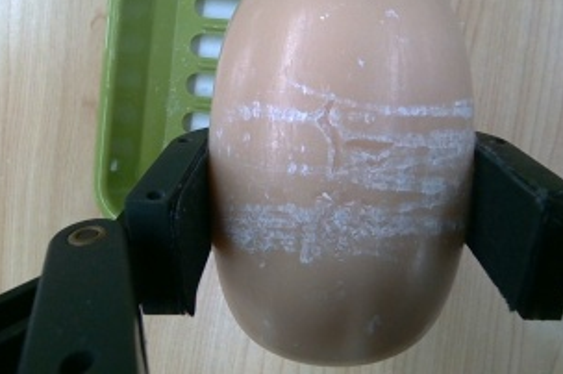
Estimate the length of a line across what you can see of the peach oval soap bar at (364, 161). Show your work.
True size ≈ 5.5 cm
Edges: (210, 161), (471, 161)
Size in the image = 471 − 210 = 261 px
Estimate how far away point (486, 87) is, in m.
0.17
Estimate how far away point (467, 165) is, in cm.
8.4
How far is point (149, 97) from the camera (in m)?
0.17
